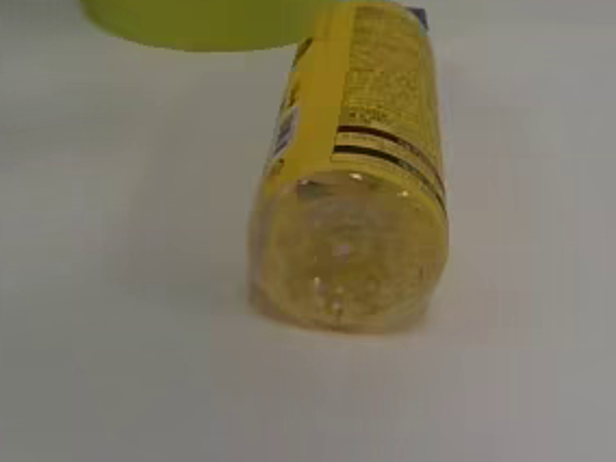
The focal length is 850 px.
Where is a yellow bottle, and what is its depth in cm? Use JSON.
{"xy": [352, 194], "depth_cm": 25.0}
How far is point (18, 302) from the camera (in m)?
0.287
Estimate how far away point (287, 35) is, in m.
0.476
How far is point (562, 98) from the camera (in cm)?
44.9
